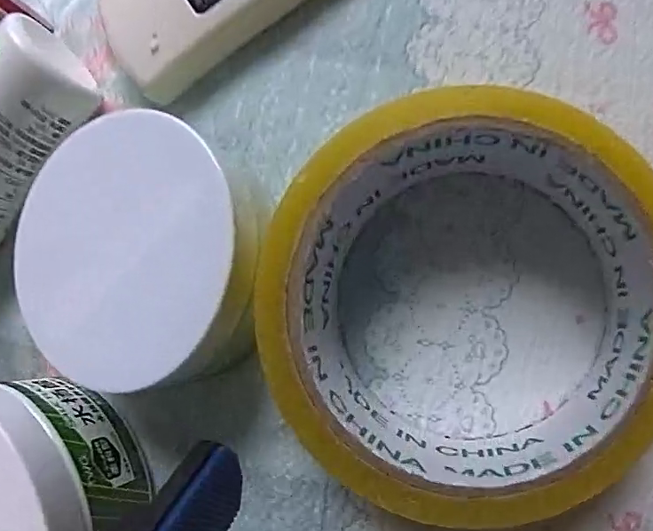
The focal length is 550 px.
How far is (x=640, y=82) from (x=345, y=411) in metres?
0.12

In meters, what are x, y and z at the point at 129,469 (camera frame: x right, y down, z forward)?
(-0.064, 0.060, 0.153)

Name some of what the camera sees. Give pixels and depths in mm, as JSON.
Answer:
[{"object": "white-lidded jar", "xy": [126, 251], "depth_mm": 127}, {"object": "yellow tape roll", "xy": [477, 300], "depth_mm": 141}]

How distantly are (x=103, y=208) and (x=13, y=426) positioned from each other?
6.2 centimetres

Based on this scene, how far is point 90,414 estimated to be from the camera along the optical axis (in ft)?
0.50

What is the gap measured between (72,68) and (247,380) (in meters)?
0.12

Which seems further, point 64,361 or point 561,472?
point 64,361

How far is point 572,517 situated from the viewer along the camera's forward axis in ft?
0.42

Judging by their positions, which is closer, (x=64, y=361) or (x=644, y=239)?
(x=644, y=239)

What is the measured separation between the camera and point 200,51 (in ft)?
0.52

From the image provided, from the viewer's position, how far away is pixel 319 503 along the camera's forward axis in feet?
0.48

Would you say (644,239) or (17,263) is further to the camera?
(17,263)

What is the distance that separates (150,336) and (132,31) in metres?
0.10

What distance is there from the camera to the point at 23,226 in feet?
0.44

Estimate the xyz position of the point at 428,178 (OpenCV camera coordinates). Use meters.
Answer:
(0.025, -0.022, 0.136)

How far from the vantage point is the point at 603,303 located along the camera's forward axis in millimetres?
133

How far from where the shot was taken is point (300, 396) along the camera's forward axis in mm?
118

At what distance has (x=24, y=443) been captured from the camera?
0.12 meters
